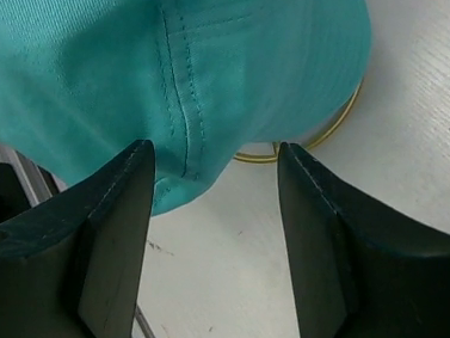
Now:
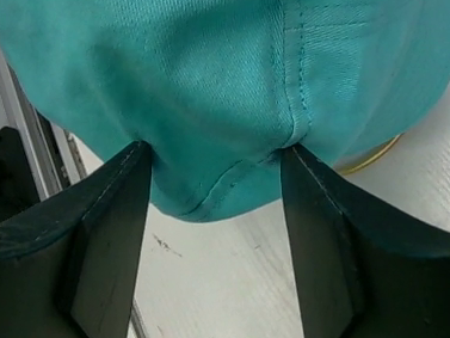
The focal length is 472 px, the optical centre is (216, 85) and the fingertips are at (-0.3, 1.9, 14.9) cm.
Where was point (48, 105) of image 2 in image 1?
out of view
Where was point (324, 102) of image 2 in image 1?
[214, 91]
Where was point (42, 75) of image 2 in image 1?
out of view
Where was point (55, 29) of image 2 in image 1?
out of view
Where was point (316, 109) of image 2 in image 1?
[207, 99]
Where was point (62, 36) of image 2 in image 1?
out of view
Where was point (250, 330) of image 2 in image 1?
[244, 312]
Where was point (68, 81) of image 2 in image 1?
[2, 105]
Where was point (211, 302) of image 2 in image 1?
[206, 293]
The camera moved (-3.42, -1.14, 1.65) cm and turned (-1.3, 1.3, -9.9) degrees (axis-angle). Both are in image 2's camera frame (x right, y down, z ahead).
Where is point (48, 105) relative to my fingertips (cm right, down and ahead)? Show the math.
In image 1: out of view, so can't triangulate
Depth by eye ≈ 15.9 cm
Right of the camera = (x − centre x) × depth ÷ focal length = (48 − 216) × 15.9 ÷ 472 = -5.7 cm
Down from the camera = (y − centre y) × depth ÷ focal length = (105 − 85) × 15.9 ÷ 472 = 0.7 cm
From the fingertips = (right, down, depth) − fingertips = (-5.7, 0.7, 15.9) − (-0.3, 1.9, 14.9) = (-5.4, -1.2, 1.0) cm
Between the fingers? no
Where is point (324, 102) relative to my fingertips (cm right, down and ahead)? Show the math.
In image 1: (214, 91)
Lens distortion: small
Corrected for the turn = (214, 91) rotated by (1.3, -1.3, 9.9) degrees = (203, 79)
Disparity in x = 203 − 324 = -121 px
Pixels from centre = 203 − 216 = -13 px
Depth = (focal length × move right − pixels from centre × move ahead) ÷ disparity = (472 × (-3.42) − (-13) × 1.65) ÷ (-121) = (-1614.24 − (-21.45)) ÷ (-121) = -1592.79 ÷ (-121) = 13.2 cm
Right of the camera = (x − centre x) × depth ÷ focal length = (324 − 216) × 13.2 ÷ 472 = 3.0 cm
Down from the camera = (y − centre y) × depth ÷ focal length = (102 − 85) × 13.2 ÷ 472 = 0.5 cm
From the fingertips = (right, down, depth) − fingertips = (3.0, 0.5, 13.2) − (-0.3, 1.9, 14.9) = (3.3, -1.4, -1.7) cm
Between the fingers? no
